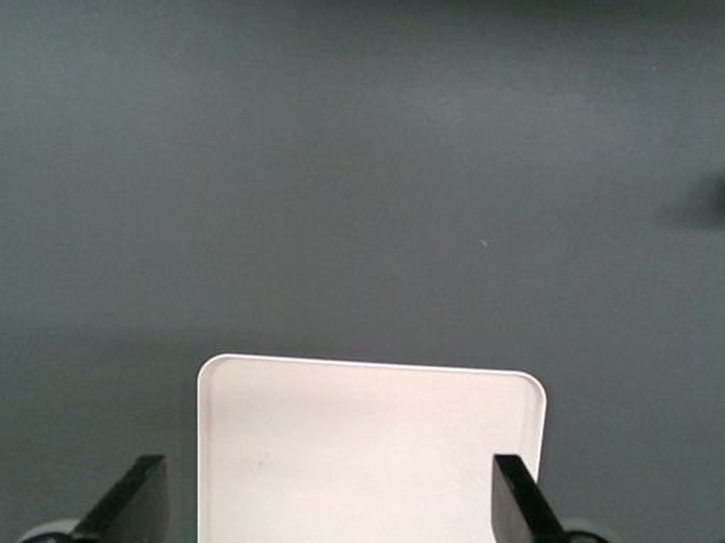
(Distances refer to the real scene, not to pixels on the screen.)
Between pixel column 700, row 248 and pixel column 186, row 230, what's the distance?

Just about 539 mm.

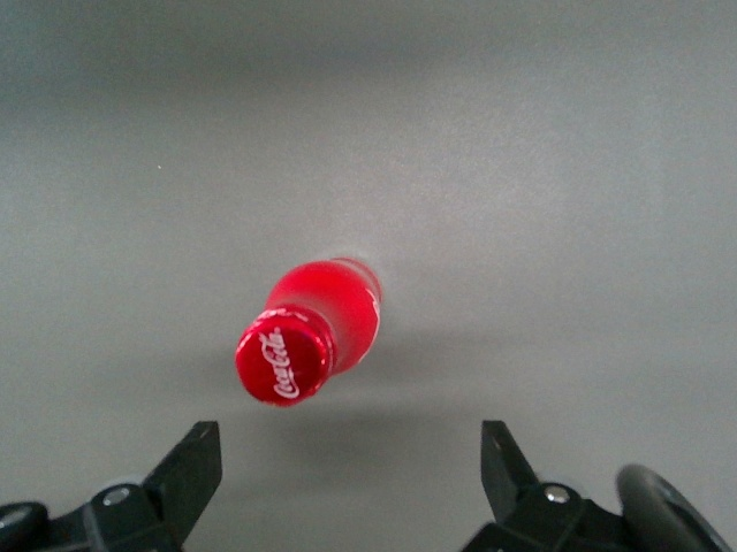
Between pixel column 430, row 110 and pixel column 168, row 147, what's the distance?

Just about 176 mm.

